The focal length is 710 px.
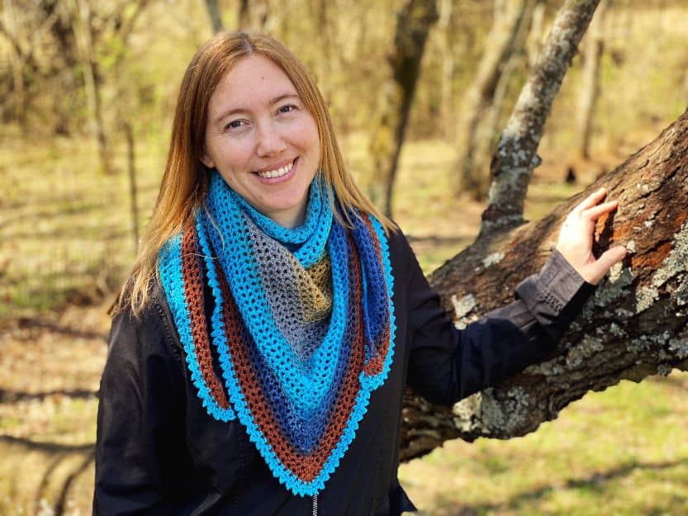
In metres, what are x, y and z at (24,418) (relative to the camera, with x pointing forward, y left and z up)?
(5.34, 2.40, -1.21)

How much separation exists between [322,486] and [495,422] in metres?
0.70

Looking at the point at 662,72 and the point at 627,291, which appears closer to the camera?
the point at 627,291

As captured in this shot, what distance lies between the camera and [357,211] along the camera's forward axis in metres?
2.04

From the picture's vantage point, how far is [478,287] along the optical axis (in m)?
2.20

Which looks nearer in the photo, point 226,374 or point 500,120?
point 226,374

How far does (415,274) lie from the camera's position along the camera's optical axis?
209 centimetres

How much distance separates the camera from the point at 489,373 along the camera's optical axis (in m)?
2.04

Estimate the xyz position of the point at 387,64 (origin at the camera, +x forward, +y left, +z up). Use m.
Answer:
(7.96, -0.49, 2.16)

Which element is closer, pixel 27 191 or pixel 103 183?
pixel 27 191

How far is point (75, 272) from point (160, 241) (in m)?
6.87

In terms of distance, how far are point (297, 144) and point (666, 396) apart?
431 cm

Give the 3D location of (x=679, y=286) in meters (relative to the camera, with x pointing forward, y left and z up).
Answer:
(1.73, -0.81, -0.07)

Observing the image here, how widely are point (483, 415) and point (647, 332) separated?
23.6 inches

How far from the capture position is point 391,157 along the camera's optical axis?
7672 millimetres

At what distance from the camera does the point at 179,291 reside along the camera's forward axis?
1682mm

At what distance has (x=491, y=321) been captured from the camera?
81.1 inches

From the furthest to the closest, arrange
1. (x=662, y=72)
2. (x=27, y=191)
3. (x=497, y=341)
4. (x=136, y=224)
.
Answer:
(x=662, y=72), (x=27, y=191), (x=136, y=224), (x=497, y=341)

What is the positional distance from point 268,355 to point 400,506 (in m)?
0.68

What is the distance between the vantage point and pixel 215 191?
5.99 feet

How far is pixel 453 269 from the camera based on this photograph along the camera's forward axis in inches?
92.0

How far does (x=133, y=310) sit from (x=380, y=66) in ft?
53.9

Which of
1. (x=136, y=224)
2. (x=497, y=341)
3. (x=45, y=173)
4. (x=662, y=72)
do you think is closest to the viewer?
(x=497, y=341)
